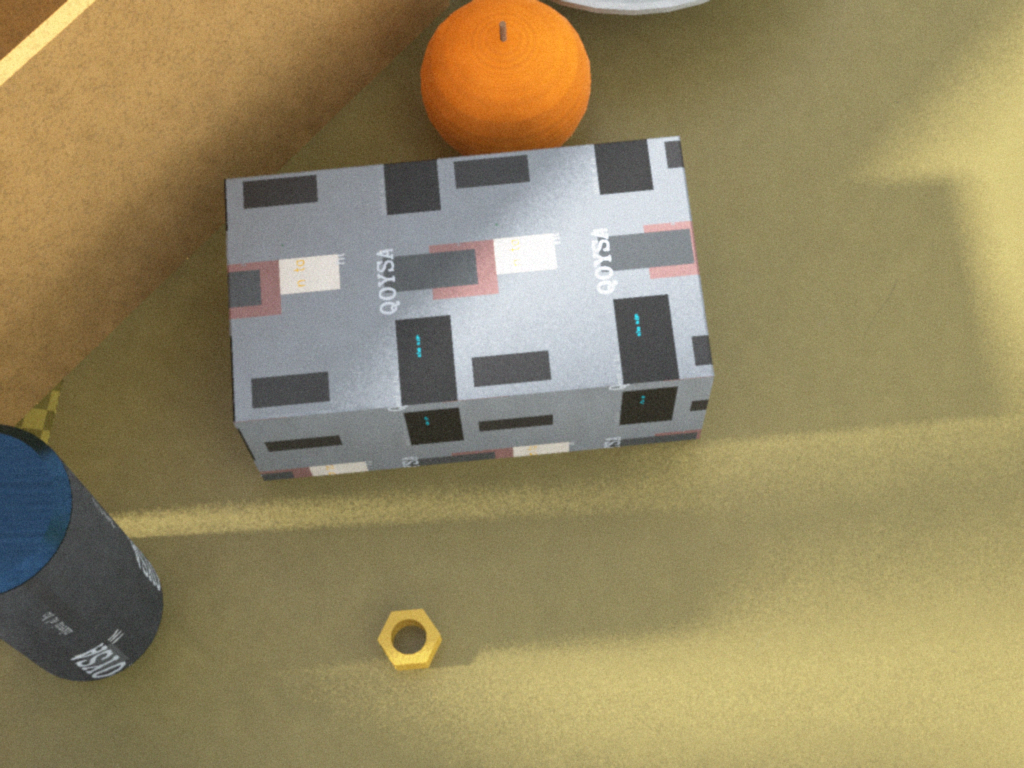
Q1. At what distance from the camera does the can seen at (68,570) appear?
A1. roughly 51.8 cm

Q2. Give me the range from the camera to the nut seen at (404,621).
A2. roughly 61.7 cm

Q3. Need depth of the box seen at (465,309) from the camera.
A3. roughly 59.4 cm

